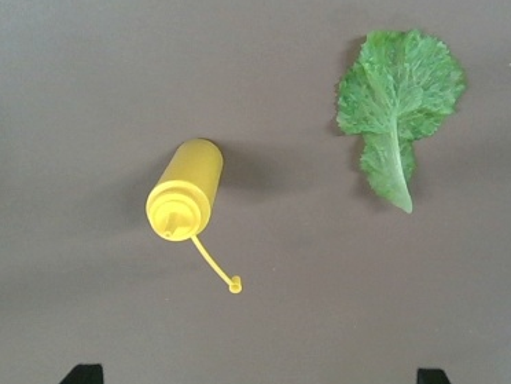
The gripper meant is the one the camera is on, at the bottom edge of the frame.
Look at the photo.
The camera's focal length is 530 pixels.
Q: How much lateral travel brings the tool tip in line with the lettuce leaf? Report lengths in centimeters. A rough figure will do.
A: Right 11 cm
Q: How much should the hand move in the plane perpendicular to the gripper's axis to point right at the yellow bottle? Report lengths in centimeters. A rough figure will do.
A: Left 7 cm, up 3 cm
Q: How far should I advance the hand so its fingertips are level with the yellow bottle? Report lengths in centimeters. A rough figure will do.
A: 23 cm
